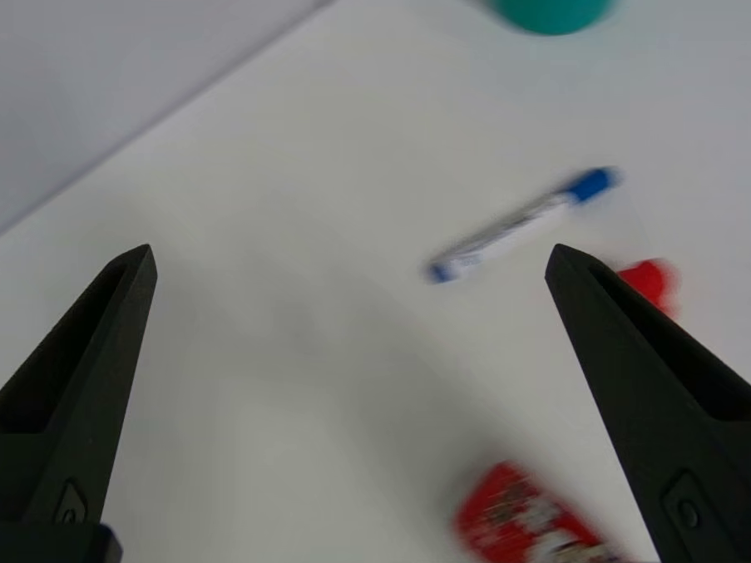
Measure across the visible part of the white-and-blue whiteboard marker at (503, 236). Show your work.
Real size ~ 14.7 cm
Edges: (430, 277), (613, 175)
Size in pixels = sqrt((613 - 430)**2 + (277 - 175)**2) = 210 px
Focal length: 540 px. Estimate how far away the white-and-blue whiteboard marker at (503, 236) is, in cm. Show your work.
Distance from the camera = focal length * real size / size in pixels = 540 * 14.7 / 210 = 37.8 cm
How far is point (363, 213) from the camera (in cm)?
40.8
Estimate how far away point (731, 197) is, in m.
0.369
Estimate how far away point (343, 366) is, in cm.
36.4
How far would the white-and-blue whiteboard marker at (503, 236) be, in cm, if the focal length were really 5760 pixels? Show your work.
Distance from the camera = focal length * real size / size in pixels = 5760 * 14.7 / 210 = 403.2 cm
